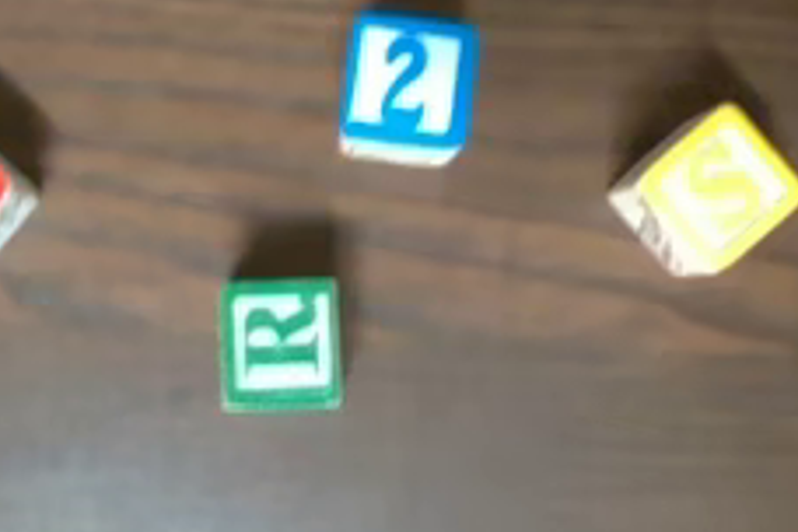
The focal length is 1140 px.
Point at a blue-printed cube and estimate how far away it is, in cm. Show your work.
Position in the image: (414, 54)
Endpoints: (399, 163), (417, 18)
Apparent span = sqrt((417 - 399)^2 + (163 - 18)^2) = 146 px
Real span: about 3.4 cm
Distance = focal length * real span / apparent span = 1140 * 3.4 / 146 = 26.5 cm
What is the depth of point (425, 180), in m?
0.299
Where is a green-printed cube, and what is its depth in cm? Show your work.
Position in the image: (274, 316)
Endpoints: (281, 281), (281, 411)
Apparent span = 411 - 281 = 130 px
Real span: about 3.1 cm
Distance = focal length * real span / apparent span = 1140 * 3.1 / 130 = 27.2 cm
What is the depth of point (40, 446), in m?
0.303
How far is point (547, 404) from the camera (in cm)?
30.2
